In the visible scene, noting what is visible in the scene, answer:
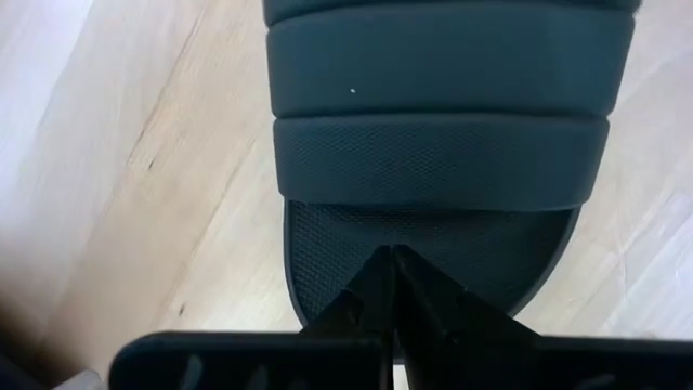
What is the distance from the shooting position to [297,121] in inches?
3.72

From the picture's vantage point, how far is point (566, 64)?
82 millimetres

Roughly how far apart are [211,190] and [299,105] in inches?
2.94

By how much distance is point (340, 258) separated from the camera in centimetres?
10.2

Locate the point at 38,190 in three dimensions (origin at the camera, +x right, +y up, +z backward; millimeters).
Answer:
(-143, 4, -159)

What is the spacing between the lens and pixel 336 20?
3.33 inches

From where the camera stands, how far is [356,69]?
0.284ft

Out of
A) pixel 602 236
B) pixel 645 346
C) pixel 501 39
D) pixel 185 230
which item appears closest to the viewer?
pixel 645 346

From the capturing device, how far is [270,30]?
0.096 meters

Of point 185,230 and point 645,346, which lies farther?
point 185,230

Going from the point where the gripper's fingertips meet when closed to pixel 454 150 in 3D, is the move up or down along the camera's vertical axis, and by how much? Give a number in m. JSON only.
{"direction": "up", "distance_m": 0.031}

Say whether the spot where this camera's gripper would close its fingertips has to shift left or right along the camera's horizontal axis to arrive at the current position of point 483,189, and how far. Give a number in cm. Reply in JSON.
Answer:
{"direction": "right", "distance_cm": 2.3}

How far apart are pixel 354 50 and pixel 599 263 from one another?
12.2cm

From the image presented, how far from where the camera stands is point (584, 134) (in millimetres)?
87

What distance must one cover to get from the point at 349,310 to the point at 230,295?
0.105 m

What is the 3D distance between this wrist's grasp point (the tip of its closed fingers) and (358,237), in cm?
1.5

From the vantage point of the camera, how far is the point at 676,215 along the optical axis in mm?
128

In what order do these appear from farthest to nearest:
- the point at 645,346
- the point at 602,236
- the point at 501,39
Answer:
the point at 602,236 → the point at 501,39 → the point at 645,346

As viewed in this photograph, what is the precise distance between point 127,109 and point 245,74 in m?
0.056

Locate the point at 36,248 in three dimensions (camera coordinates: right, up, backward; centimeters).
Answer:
(-14.7, -2.3, -16.2)

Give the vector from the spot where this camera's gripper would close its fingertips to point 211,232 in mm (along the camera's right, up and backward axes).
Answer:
(-70, 5, -41)

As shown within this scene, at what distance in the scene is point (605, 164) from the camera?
129mm

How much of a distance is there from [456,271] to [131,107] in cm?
14.7

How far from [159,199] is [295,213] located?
0.081 metres

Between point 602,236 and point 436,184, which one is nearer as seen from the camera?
point 436,184

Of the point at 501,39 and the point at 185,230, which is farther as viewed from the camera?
the point at 185,230

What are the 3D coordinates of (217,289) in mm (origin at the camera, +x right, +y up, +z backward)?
(-58, -40, -153)
